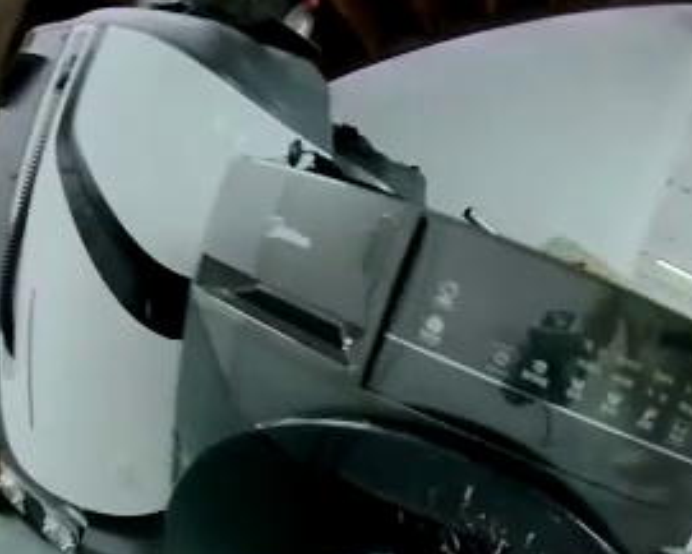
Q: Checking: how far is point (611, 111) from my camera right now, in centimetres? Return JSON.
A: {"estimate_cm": 149}
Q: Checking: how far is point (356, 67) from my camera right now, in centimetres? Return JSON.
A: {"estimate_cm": 192}
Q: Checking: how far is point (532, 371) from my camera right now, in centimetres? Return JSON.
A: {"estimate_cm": 23}
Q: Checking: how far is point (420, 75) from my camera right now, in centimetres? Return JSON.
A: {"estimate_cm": 183}
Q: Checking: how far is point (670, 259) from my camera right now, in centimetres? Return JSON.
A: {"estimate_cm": 425}
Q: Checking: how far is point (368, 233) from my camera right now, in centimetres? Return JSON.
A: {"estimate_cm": 29}
